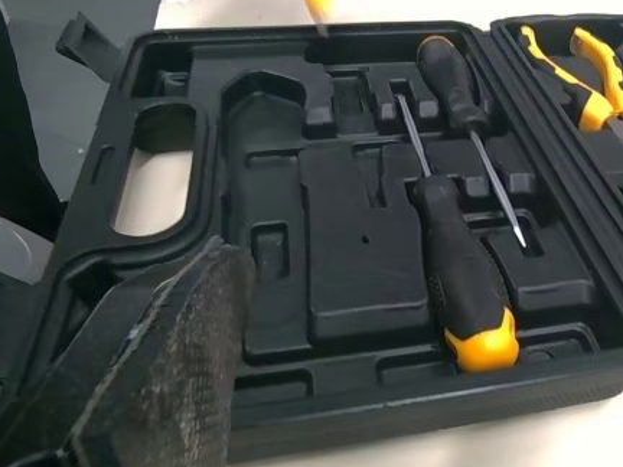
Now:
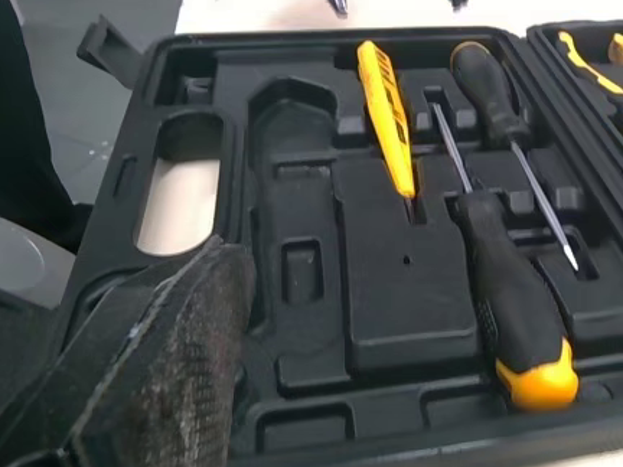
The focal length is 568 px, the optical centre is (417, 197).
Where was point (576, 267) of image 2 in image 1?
[524, 245]
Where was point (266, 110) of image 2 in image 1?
[239, 102]
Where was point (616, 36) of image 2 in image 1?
[577, 30]
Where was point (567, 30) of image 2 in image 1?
[529, 24]
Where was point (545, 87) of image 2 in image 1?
[505, 79]
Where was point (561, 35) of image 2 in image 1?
[523, 29]
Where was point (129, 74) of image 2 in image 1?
[106, 68]
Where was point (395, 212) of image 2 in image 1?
[358, 196]
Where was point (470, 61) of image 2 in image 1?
[435, 54]
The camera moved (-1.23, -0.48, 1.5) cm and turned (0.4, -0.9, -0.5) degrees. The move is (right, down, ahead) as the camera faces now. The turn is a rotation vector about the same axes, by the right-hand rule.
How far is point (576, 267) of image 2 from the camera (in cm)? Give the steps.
Same point in image 1: (524, 245)
Lens distortion: small
Corrected for the turn = (524, 245) rotated by (-0.4, 0.9, 0.5) degrees = (533, 250)
Disparity in x = 533 − 576 = -43 px
Pixels from centre = 533 − 417 = 116 px
Depth = (focal length × move right − pixels from centre × move ahead) / disparity = (568 × (-1.23) − 116 × 1.5) / (-43) = (-698.64 − 174) / (-43) = -872.64 / (-43) = 20.3 cm
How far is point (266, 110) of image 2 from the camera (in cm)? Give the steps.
Same point in image 1: (239, 102)
Lens distortion: small
Corrected for the turn = (239, 102) rotated by (-0.4, 0.9, 0.5) degrees = (250, 105)
Disparity in x = 250 − 266 = -16 px
Pixels from centre = 250 − 417 = -167 px
Depth = (focal length × move right − pixels from centre × move ahead) / disparity = (568 × (-1.23) − (-167) × 1.5) / (-16) = (-698.64 − (-250.5)) / (-16) = -448.14 / (-16) = 28.0 cm
